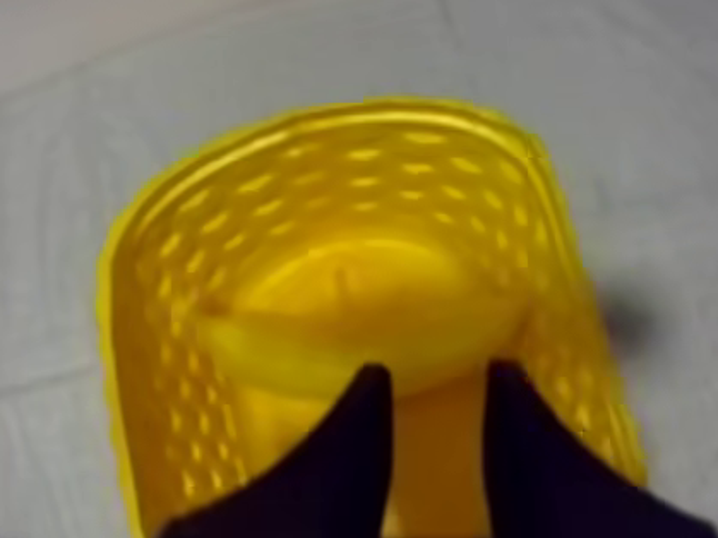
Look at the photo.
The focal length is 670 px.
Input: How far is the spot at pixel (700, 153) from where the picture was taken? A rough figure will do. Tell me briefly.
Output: The z-distance from the camera to the spot at pixel (700, 153) is 34 centimetres.
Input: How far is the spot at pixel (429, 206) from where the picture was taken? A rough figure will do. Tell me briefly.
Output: The z-distance from the camera to the spot at pixel (429, 206) is 32 centimetres.
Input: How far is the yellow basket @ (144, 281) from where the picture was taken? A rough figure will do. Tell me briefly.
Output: The z-distance from the camera to the yellow basket @ (144, 281) is 26 centimetres.
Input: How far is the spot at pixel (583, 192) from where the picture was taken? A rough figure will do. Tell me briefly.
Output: The z-distance from the camera to the spot at pixel (583, 192) is 34 centimetres.
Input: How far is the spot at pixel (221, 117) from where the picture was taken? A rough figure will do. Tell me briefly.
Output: The z-distance from the camera to the spot at pixel (221, 117) is 38 centimetres.
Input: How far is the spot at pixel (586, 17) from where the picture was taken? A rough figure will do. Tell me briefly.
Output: The z-distance from the camera to the spot at pixel (586, 17) is 38 centimetres.
